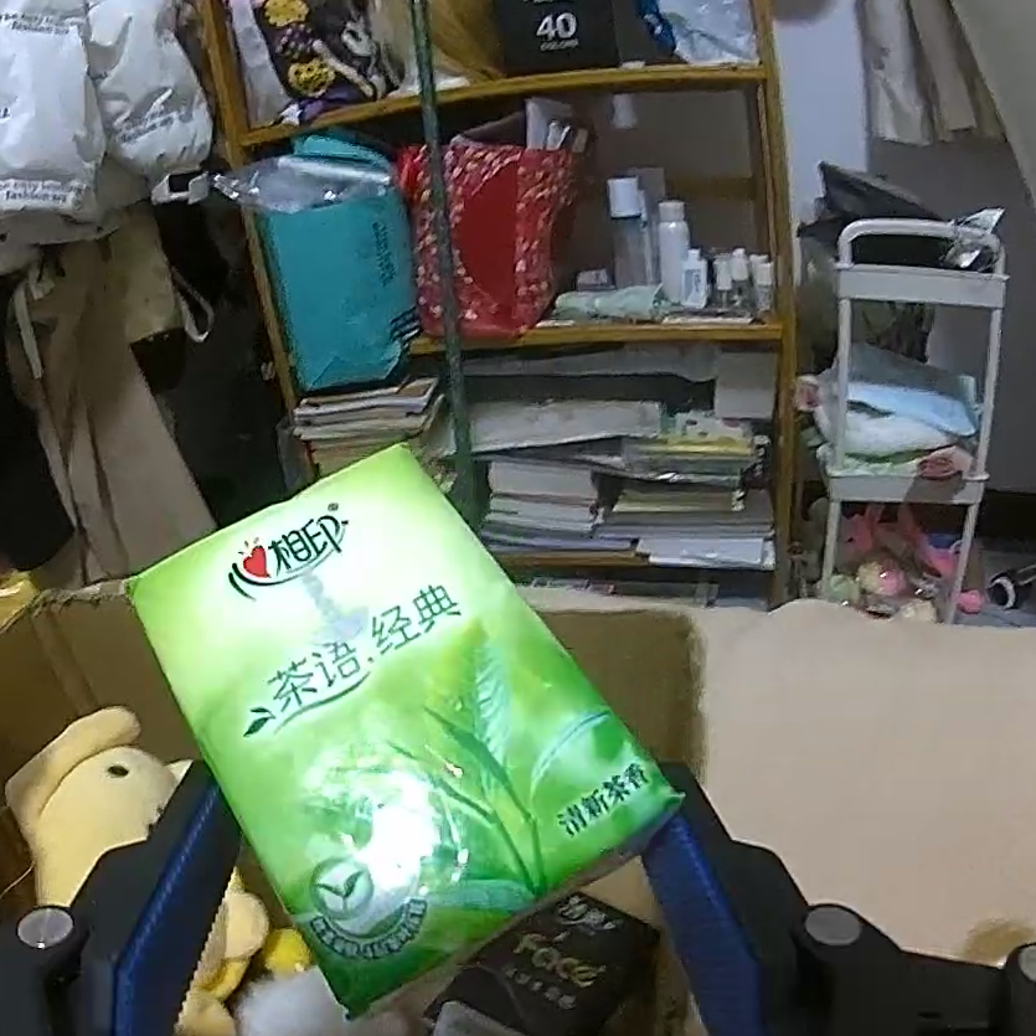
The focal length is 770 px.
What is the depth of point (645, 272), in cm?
93.0
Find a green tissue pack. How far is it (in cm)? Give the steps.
Location: (417, 764)
Edges: (230, 806), (544, 624)
Apparent span = √((544 - 230)² + (806 - 624)²) = 363 px
True span ≈ 5.0 cm
Distance from the camera = focal length · true span / apparent span = 770 · 5.0 / 363 = 10.6 cm
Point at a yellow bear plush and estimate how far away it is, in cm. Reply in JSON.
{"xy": [86, 793], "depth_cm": 19.7}
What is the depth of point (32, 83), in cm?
59.2
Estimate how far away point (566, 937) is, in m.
0.21
